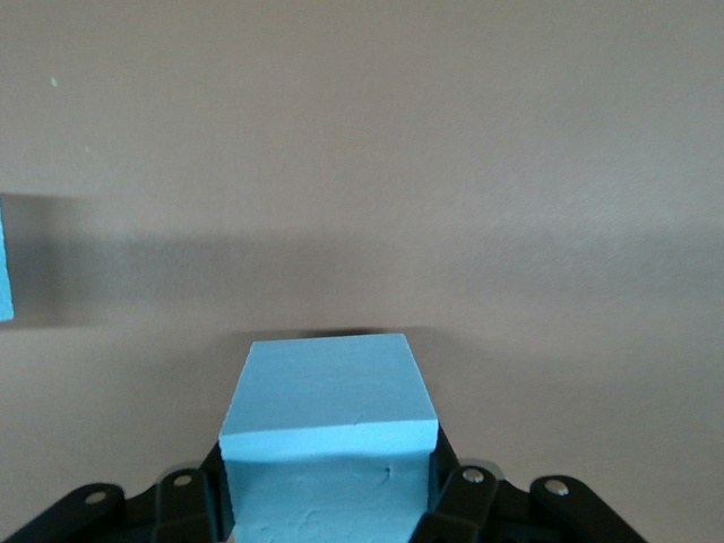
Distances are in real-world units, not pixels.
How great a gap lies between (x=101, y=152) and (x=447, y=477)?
201 millimetres

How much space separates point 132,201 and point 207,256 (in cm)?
4.3

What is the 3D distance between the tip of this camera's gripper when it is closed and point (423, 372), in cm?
5.6

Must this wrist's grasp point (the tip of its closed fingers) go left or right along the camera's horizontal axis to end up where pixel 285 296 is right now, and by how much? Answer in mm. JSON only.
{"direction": "left", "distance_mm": 26}

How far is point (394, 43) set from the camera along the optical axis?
194 millimetres

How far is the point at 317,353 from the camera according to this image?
0.547 feet

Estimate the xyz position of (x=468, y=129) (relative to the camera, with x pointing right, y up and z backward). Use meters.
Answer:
(0.047, 0.064, -0.195)

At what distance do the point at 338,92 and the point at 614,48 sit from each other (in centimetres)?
12.3

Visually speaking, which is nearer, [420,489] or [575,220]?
[420,489]

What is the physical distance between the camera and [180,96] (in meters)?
0.198

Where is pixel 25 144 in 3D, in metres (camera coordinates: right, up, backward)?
(-0.158, 0.060, -0.202)

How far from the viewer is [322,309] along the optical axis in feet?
0.665

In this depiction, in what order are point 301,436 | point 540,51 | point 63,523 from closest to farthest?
point 63,523 < point 301,436 < point 540,51

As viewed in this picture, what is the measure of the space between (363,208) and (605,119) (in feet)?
0.376

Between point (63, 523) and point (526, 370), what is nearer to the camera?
point (63, 523)

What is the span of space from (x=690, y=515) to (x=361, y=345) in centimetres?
17.8

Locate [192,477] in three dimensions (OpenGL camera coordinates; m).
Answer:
(-0.044, -0.053, -0.112)

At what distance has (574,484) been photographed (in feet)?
0.347

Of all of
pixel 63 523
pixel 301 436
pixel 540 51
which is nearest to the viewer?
pixel 63 523

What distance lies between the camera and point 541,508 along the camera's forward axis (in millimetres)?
99

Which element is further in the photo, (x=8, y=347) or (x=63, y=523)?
(x=8, y=347)

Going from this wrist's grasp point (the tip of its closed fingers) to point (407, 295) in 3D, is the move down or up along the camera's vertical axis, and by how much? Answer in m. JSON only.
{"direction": "up", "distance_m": 0.049}

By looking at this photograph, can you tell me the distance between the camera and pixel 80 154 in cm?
20.2

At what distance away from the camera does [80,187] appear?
203mm

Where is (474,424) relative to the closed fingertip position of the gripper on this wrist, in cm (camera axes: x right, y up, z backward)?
(6.2, -1.1, -4.0)

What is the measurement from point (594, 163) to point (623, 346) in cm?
8.5

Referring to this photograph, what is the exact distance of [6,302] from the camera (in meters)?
0.198
